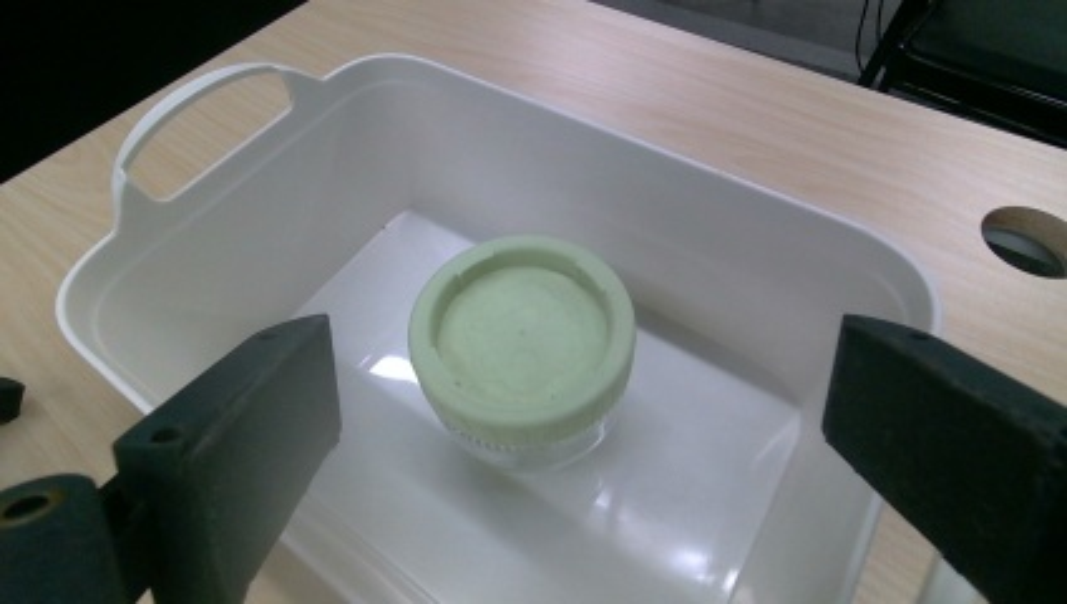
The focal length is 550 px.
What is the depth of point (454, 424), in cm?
18.0
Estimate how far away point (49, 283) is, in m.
0.314
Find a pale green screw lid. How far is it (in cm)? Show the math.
Pixel: (519, 330)
Edge pixels: (408, 342), (632, 342)
Span in the image = 632 − 408 = 224 px
True span ≈ 7.6 cm
Depth = focal length × true span / span in the image = 550 × 7.6 / 224 = 18.7 cm
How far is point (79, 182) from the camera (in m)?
0.360
